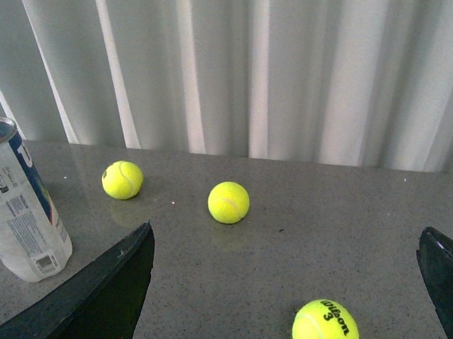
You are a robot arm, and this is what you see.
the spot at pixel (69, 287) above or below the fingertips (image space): Below.
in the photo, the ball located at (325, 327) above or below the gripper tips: Below.
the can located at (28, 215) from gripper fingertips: 15.1 in.
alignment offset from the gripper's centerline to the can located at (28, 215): Left by 10.8 in, down by 6.6 in.
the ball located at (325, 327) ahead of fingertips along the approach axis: 4.3 in.
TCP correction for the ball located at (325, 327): Right by 2.3 in, down by 8.7 in.
